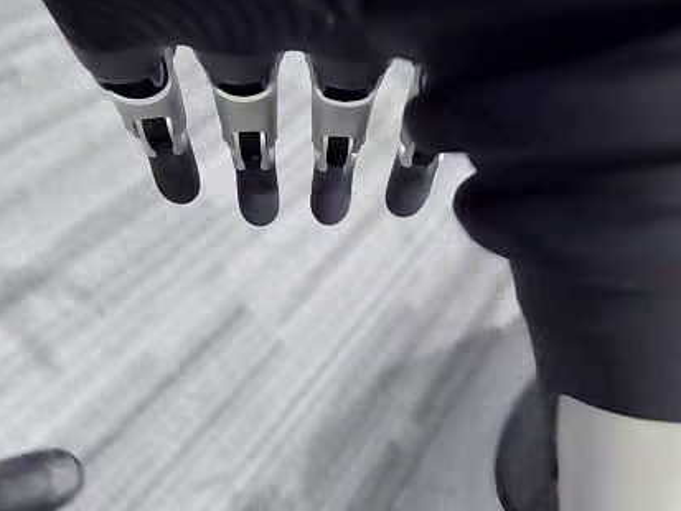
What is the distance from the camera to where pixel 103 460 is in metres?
0.52

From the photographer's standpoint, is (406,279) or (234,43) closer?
(234,43)

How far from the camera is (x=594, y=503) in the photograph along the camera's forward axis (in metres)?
0.08

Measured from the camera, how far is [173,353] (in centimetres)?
59.2

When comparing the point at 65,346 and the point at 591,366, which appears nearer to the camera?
the point at 591,366

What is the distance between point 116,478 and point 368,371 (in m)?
0.33

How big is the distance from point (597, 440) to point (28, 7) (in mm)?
826

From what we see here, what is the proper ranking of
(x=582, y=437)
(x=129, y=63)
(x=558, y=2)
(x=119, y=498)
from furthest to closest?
(x=119, y=498) → (x=129, y=63) → (x=582, y=437) → (x=558, y=2)

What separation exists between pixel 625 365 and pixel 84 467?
57.8 centimetres

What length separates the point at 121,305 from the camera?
0.59 m

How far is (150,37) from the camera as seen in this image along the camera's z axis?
0.09m

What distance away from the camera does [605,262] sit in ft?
0.18

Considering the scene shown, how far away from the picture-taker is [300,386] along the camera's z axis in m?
0.64

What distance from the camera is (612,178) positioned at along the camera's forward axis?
0.05 metres

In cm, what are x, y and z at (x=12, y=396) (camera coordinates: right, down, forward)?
(-33.5, 14.5, 50.8)

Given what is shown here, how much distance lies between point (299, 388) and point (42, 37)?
560 mm

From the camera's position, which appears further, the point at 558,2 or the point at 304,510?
the point at 304,510

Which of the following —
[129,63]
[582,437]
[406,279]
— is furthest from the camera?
[406,279]

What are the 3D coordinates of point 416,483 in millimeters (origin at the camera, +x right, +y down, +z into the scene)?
(102, 310, 651)

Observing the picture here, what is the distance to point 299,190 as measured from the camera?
0.77 meters

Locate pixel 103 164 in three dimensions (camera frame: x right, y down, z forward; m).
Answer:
(-0.297, -0.112, 0.642)

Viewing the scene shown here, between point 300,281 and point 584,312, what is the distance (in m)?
0.65

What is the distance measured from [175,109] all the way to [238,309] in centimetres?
53.0
